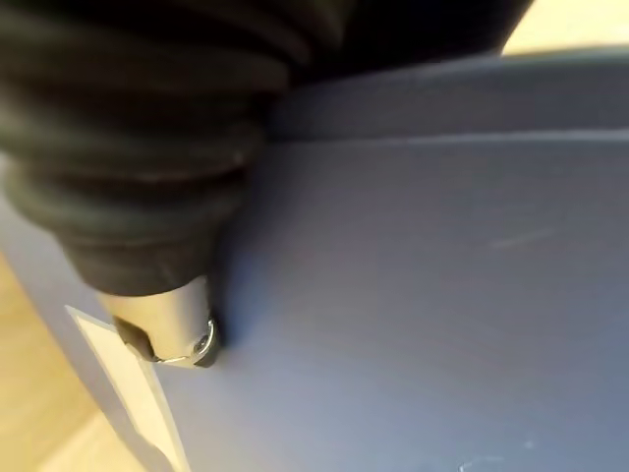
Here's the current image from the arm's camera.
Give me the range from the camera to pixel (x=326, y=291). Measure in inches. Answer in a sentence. It's about 3.7 inches away.
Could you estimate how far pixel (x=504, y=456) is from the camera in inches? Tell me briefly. Looks like 3.7 inches.
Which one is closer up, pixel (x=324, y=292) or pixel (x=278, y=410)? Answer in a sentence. Pixel (x=324, y=292) is closer.
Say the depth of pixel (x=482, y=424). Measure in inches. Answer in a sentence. I'd say 3.4 inches.
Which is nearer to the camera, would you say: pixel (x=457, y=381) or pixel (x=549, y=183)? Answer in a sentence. It looks like pixel (x=549, y=183) is nearer.
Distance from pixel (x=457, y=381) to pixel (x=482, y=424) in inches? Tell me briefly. Somewhere around 0.7 inches.
